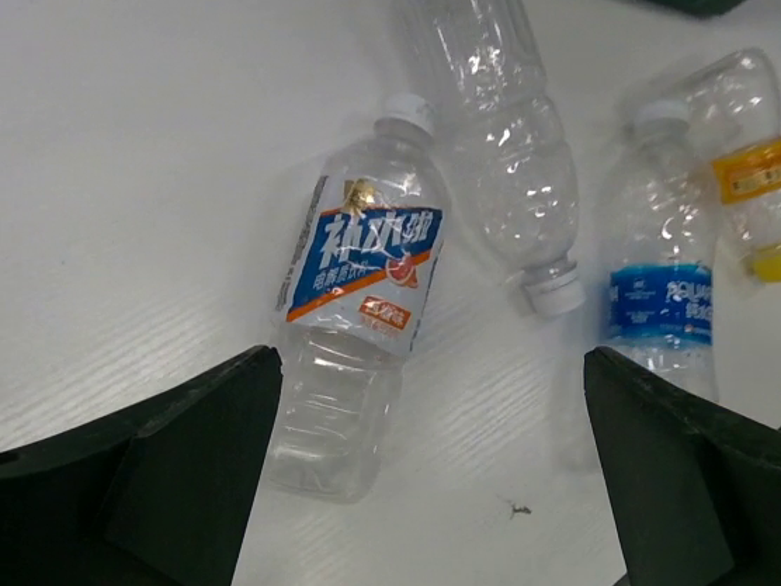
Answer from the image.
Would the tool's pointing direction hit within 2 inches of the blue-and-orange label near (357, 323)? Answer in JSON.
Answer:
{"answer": false}
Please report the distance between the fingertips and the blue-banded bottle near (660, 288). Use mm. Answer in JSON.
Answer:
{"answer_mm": 188}
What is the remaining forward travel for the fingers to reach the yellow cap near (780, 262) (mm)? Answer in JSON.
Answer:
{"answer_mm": 160}
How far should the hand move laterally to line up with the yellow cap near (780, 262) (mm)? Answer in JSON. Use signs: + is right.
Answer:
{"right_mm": 220}
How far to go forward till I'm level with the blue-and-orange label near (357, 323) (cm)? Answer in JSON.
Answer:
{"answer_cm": 5.7}
